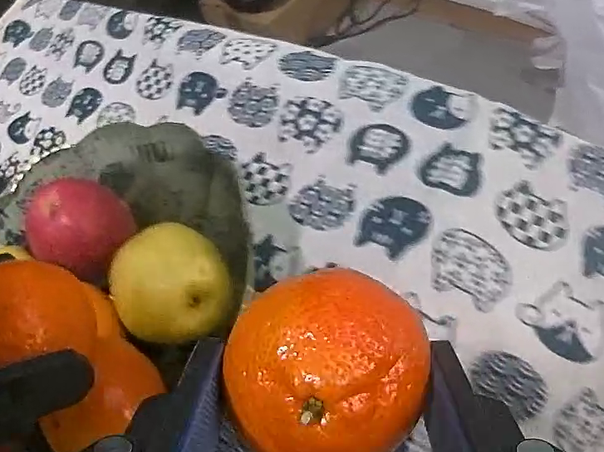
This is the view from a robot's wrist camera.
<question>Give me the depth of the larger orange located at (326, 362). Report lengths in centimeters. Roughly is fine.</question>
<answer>approx. 9 centimeters</answer>
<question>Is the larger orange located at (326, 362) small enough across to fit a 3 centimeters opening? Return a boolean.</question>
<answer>false</answer>
